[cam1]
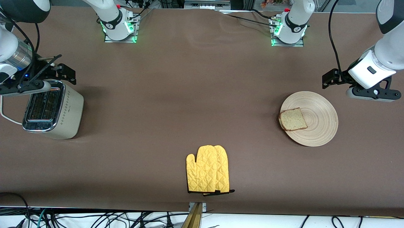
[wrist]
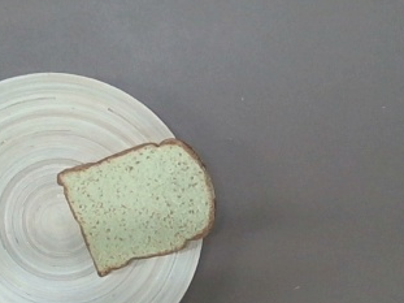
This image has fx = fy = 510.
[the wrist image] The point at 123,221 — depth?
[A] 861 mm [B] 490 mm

B

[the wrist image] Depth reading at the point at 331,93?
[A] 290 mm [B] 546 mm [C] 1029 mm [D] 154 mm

B

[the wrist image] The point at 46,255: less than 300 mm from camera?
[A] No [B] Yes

A

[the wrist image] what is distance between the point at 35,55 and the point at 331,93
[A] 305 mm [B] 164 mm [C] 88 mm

A

